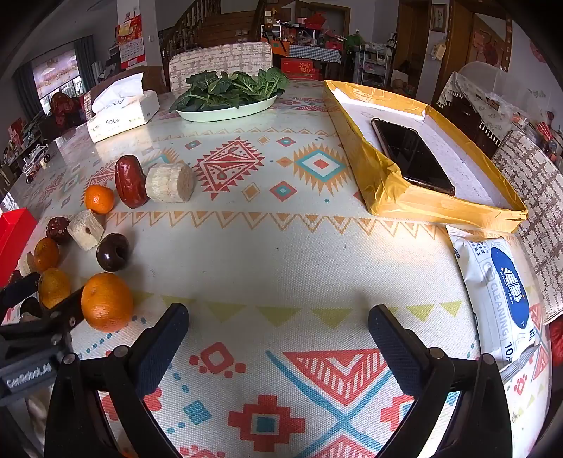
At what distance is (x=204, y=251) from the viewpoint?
14.0cm

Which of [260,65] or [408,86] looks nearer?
[260,65]

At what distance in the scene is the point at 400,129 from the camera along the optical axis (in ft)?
0.807

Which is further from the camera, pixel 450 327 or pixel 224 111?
pixel 224 111

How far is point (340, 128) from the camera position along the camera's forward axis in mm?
218

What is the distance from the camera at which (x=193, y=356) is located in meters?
0.099

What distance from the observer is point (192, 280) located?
127 mm

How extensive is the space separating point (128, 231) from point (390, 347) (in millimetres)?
199

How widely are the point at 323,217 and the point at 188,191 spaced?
0.366 feet

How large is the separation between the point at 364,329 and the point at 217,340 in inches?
3.22

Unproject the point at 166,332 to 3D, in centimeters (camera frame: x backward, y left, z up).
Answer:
(-8.2, 5.0, -4.0)

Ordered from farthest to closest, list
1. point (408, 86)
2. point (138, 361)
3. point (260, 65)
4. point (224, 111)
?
point (408, 86), point (260, 65), point (224, 111), point (138, 361)

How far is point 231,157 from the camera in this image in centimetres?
20.8

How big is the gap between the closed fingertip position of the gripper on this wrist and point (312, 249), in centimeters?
4.1

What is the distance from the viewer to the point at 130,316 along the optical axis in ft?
0.341

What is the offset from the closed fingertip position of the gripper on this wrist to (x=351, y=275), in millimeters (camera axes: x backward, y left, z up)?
(0, -45, 16)

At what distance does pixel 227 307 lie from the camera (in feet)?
0.386

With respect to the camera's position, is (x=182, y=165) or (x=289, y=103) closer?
(x=182, y=165)

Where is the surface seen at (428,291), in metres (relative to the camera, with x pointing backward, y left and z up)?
(-0.120, -0.104, -0.033)

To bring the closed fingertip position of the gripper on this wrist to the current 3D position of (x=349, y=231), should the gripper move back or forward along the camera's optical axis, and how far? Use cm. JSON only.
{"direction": "forward", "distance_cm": 2.1}

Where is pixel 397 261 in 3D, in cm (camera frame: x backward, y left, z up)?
(-13.5, -8.3, -1.3)

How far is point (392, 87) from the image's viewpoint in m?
2.349

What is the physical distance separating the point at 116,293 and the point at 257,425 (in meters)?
0.103

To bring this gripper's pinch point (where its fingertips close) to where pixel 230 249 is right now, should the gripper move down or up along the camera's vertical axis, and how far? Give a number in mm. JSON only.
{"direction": "up", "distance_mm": 32}

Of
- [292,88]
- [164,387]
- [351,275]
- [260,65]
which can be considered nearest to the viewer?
[164,387]

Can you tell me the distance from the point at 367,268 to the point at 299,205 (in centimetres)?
7.0

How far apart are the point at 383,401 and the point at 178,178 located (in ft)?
0.642
